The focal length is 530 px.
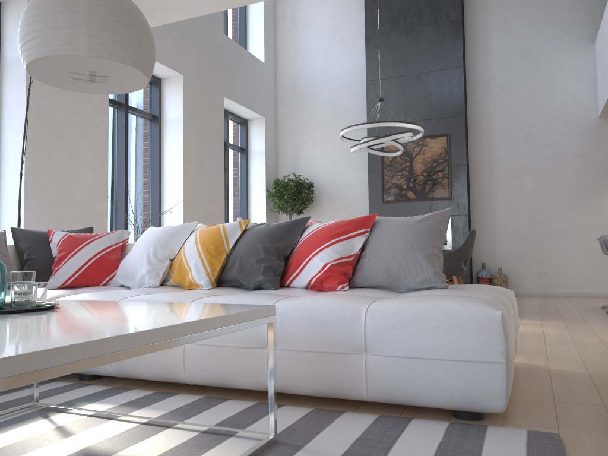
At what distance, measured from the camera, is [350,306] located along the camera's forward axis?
206cm

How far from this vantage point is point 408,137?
21.1 ft

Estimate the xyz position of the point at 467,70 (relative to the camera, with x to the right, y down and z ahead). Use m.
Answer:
(2.52, -2.42, 8.10)

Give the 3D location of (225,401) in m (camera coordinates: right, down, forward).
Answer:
(-0.33, 0.72, 2.18)

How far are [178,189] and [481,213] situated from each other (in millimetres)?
4448

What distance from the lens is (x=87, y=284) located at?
3335mm

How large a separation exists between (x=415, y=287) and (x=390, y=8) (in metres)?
6.89

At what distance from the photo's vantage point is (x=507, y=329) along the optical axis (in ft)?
5.97

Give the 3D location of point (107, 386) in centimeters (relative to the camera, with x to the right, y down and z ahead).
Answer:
(-92, 74, 247)

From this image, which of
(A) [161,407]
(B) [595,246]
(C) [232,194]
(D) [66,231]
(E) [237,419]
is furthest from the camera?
(C) [232,194]

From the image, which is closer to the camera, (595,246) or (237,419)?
(237,419)

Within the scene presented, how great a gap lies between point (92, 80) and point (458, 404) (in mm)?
2339

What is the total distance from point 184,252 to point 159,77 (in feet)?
14.8

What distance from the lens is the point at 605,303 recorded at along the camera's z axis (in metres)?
6.45

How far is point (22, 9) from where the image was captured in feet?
15.6

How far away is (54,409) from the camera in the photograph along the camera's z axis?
6.77 ft

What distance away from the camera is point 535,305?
6275 millimetres

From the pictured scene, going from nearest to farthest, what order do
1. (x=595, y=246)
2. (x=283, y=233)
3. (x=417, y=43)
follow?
1. (x=283, y=233)
2. (x=595, y=246)
3. (x=417, y=43)

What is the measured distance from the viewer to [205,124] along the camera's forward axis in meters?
7.29

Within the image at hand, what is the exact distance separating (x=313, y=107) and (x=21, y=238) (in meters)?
6.31

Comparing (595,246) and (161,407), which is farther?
(595,246)

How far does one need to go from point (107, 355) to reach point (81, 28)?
5.49ft
